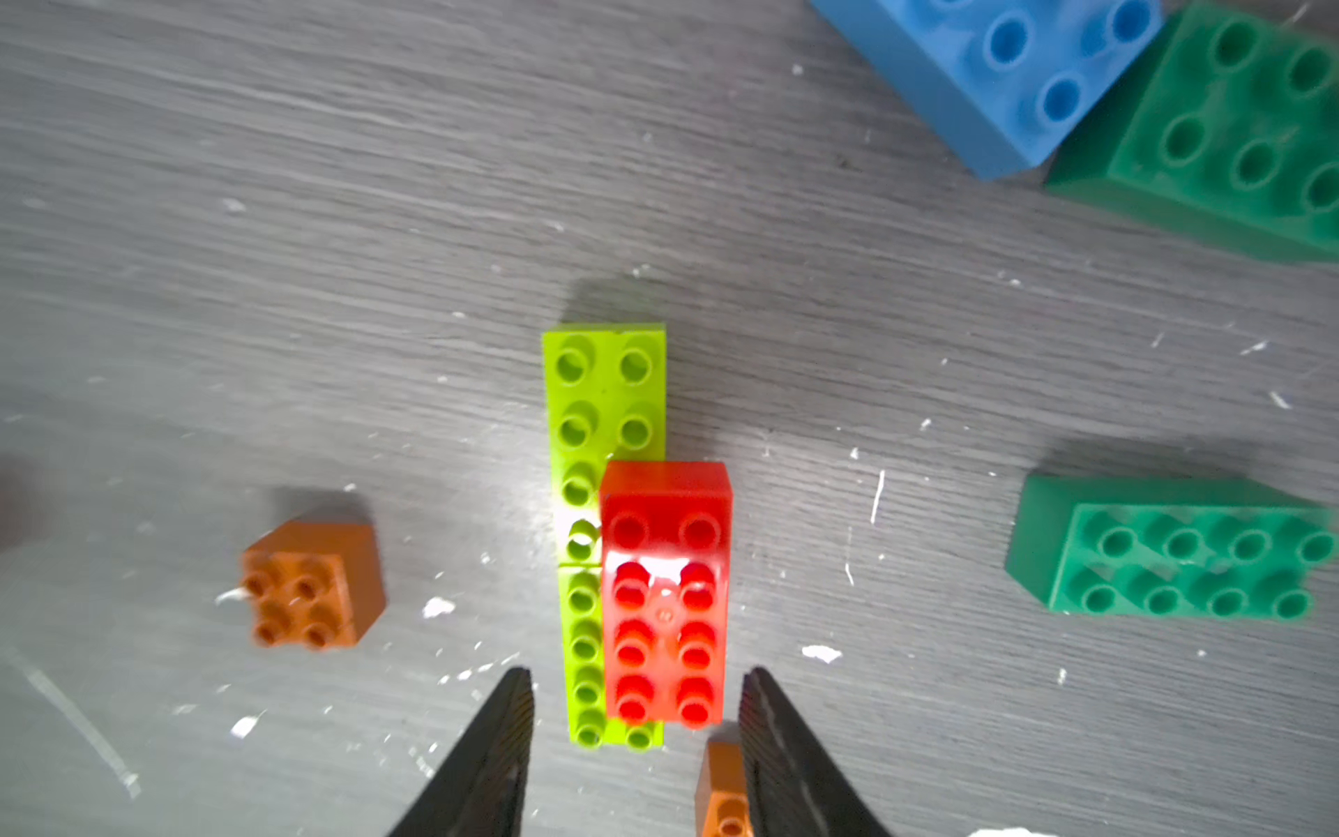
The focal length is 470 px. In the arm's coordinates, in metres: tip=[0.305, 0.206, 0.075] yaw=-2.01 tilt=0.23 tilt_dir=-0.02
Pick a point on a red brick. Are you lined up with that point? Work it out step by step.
Red brick: pixel (664, 617)
Going straight down, the gripper lands at: (657, 612)
Offset right in the picture ≈ 0.002 m
Offset up in the picture ≈ -0.001 m
Picture right, in the arm's axes = (cos(yaw), sin(yaw)) = (cos(-2.01), sin(-2.01)) = (-0.425, -0.905)
Picture up, in the arm's axes = (-sin(yaw), cos(yaw)) = (0.905, -0.425)
Move = offset right · picture right + offset up · picture up = 0.002 · (-0.425, -0.905) + (-0.001) · (0.905, -0.425) = (-0.002, -0.001) m
New position = tip + move = (0.305, 0.206) + (-0.002, -0.001) = (0.303, 0.205) m
Distance to move = √((-0.002)² + (-0.001)²) = 0.002 m
Lined up (within 0.02 m)? 0.002 < 0.02, so yes
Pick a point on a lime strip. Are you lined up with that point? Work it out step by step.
Lime strip: pixel (604, 404)
Going straight down, the gripper lands at: (657, 612)
Offset right in the picture ≈ -0.016 m
Offset up in the picture ≈ 0.046 m
Picture right, in the arm's axes = (cos(yaw), sin(yaw)) = (cos(-2.01), sin(-2.01)) = (-0.425, -0.905)
Picture up, in the arm's axes = (-sin(yaw), cos(yaw)) = (0.905, -0.425)
Move = offset right · picture right + offset up · picture up = -0.016 · (-0.425, -0.905) + 0.046 · (0.905, -0.425) = (0.048, -0.005) m
New position = tip + move = (0.305, 0.206) + (0.048, -0.005) = (0.353, 0.201) m
Distance to move = √(0.048² + (-0.005)²) = 0.048 m
Lined up (within 0.02 m)? 0.048 ≥ 0.02, so no
